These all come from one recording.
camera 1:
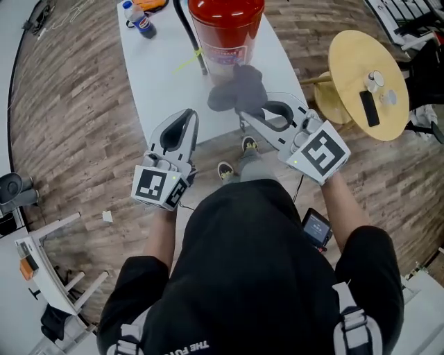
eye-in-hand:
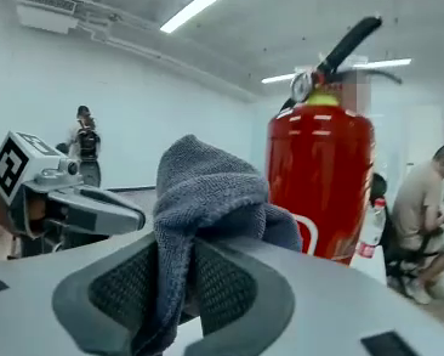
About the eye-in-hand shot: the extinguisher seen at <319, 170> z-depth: 0.17 m
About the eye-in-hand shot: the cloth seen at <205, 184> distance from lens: 0.09 m
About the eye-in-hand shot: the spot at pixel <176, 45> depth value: 3.14 m
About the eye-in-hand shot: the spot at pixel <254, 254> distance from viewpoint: 0.08 m
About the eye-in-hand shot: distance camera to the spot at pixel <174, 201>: 0.09 m
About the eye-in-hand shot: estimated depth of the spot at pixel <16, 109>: 1.66 m
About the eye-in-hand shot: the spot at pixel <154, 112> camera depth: 3.61 m
